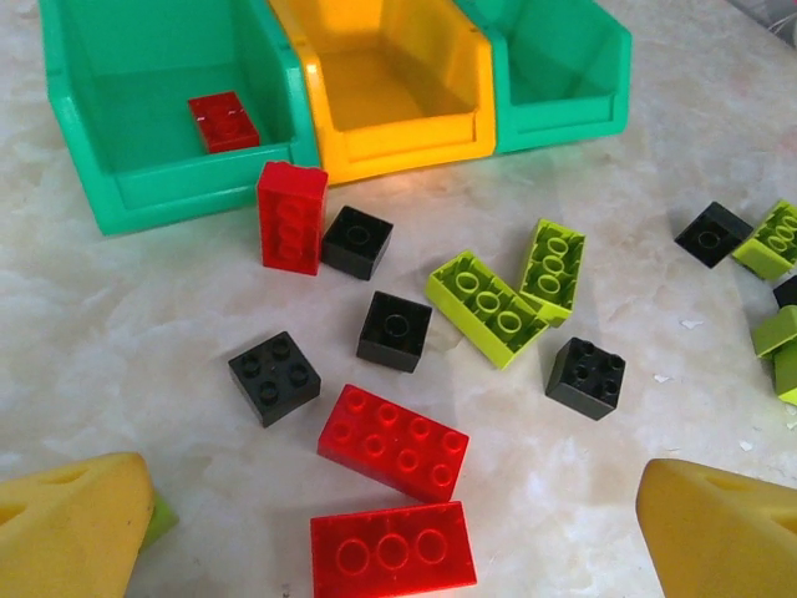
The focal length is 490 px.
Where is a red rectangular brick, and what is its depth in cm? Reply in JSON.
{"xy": [392, 548], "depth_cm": 19.6}
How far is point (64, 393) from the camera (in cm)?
22.8
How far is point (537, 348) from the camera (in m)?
0.284
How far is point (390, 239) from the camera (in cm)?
31.0
